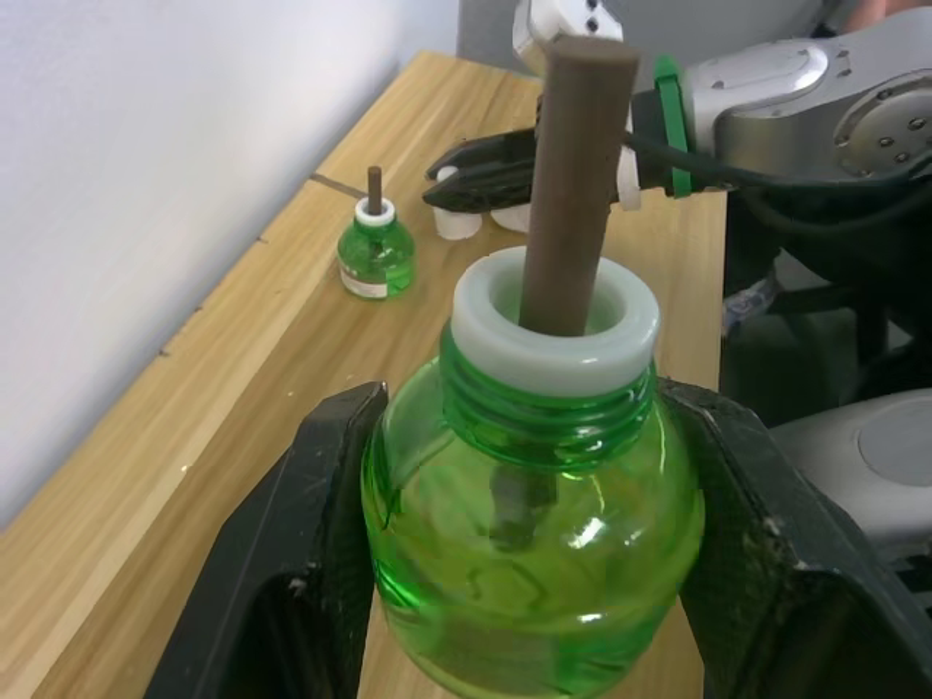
Q1. If the small translucent green bottle @ (376,246) tows the white cap @ (590,364) behind it, which way is the pair heading in the image, left or right?
A) left
B) right
A1. A

Q2. Taking x as the pixel column, increasing rightward, which object would argmax over x return: the white cap @ (590,364) or the small translucent green bottle @ (376,246)?
A) the white cap
B) the small translucent green bottle
A2. A

